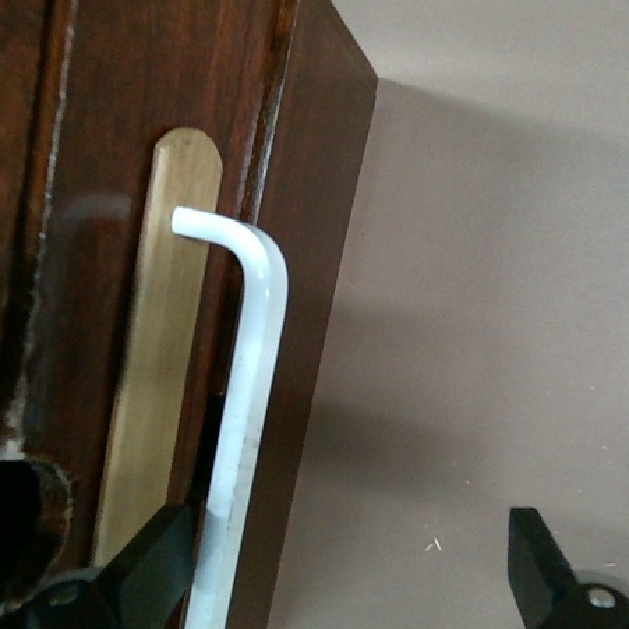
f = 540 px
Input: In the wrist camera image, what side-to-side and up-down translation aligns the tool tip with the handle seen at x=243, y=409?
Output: left: 1.0 in and up: 1.7 in
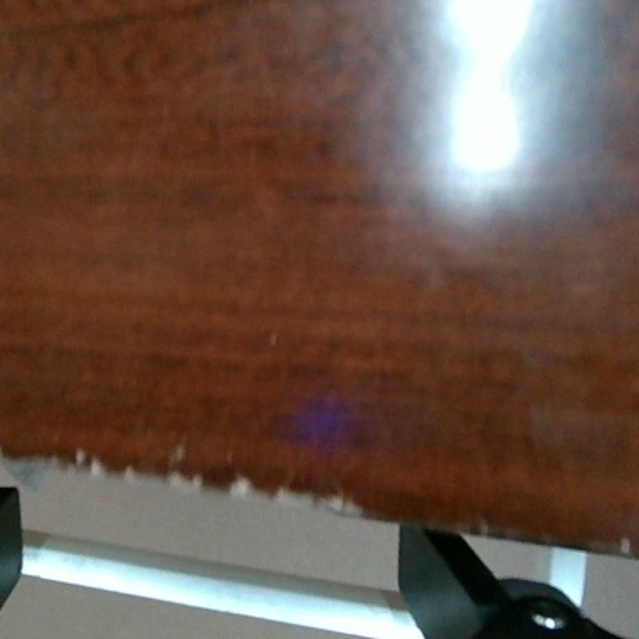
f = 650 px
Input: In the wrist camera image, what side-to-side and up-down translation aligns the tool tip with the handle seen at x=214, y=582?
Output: right: 0.1 in and down: 0.4 in
